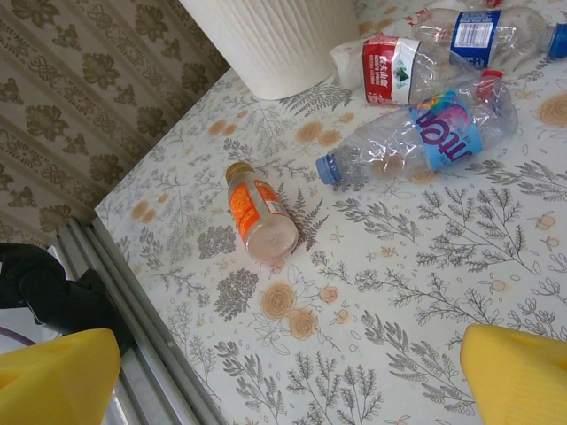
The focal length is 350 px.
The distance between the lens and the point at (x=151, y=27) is 69.7 cm.
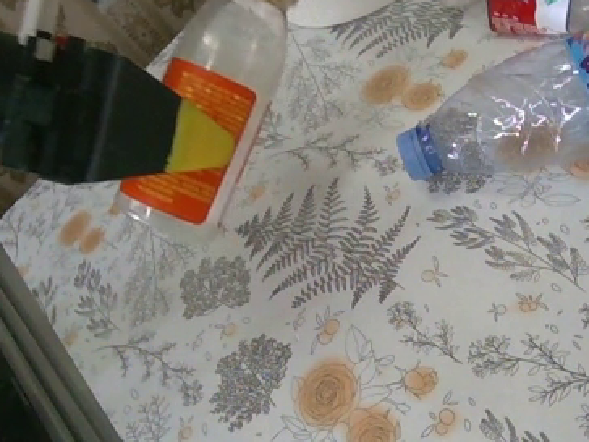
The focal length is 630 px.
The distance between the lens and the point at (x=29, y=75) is 28.6 cm.
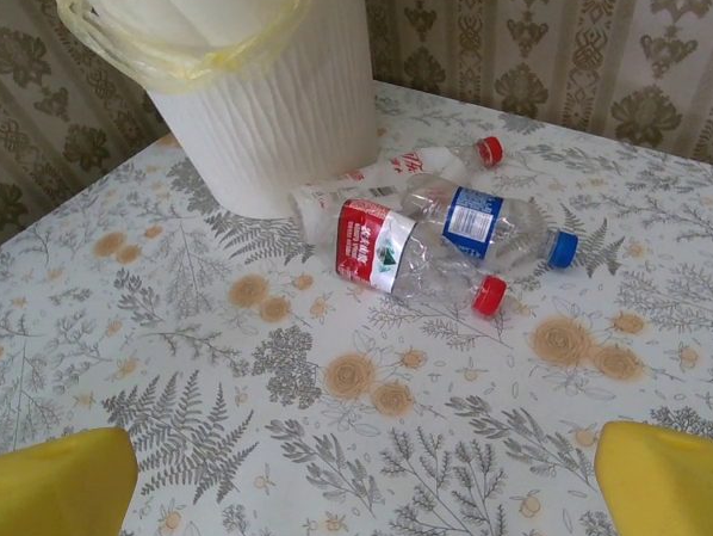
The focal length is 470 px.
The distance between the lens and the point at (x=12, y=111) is 61.0 cm.
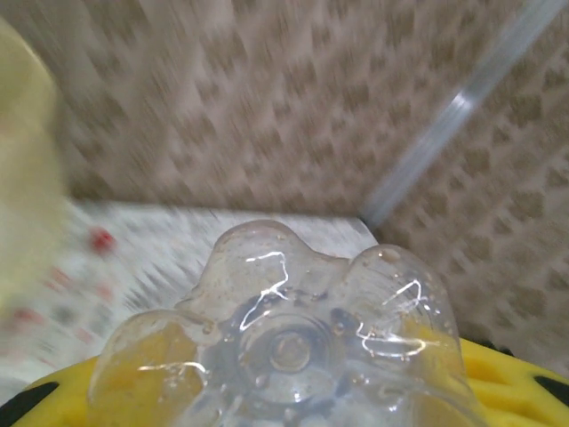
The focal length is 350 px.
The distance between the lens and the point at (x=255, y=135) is 62.9 cm.
